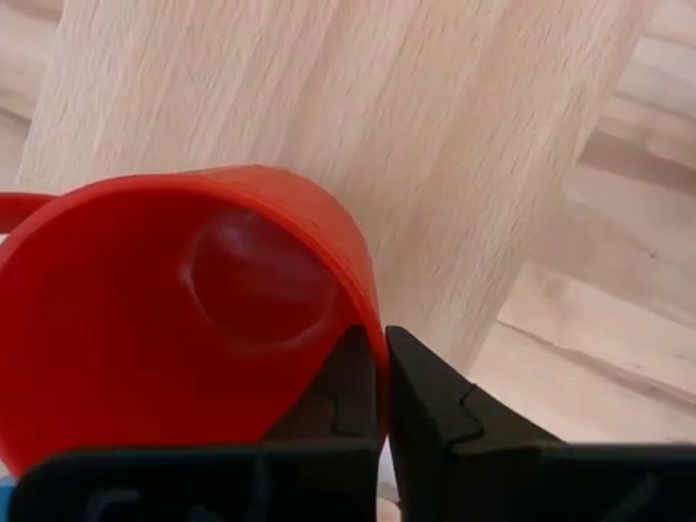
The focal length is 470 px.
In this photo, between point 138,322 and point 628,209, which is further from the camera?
point 628,209

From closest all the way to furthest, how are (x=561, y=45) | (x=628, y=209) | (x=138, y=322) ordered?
(x=138, y=322), (x=561, y=45), (x=628, y=209)

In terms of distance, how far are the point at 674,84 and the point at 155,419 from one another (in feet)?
1.136

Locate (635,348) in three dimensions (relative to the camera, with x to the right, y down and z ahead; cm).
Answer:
(19.9, 6.1, 32.6)

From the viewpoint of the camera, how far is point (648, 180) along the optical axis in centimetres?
30.8

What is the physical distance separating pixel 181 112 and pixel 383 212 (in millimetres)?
88

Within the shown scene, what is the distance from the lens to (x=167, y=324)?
0.151m

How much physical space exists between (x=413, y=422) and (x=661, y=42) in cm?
32.9

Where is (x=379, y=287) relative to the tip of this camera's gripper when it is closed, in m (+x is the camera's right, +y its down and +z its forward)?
(0.003, -0.009, 0.071)

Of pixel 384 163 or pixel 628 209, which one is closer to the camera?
pixel 384 163

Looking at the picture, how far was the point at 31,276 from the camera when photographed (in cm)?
10.0

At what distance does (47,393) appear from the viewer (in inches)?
4.28

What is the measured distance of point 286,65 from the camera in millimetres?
173

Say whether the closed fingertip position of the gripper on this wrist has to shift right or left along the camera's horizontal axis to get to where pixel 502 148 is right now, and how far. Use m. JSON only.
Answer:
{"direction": "right", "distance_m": 0.046}

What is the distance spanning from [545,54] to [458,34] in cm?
3.1

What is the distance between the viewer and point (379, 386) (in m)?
0.083

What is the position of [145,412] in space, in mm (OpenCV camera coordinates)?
(-56, 42, 128)

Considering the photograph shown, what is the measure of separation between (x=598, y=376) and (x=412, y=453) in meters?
0.306

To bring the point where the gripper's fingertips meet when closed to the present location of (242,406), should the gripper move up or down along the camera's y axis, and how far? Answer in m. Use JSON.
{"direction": "down", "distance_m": 0.026}

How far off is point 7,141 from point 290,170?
28.8 cm

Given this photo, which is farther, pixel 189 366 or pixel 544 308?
pixel 544 308

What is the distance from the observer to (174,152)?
0.186 m

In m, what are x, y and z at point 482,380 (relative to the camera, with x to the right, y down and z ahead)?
(0.096, 0.086, 0.338)

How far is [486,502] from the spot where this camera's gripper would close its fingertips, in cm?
5.9

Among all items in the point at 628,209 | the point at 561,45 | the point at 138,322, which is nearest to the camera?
the point at 138,322

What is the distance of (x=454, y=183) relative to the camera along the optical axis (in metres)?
0.172

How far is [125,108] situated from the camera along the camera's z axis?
0.186 meters
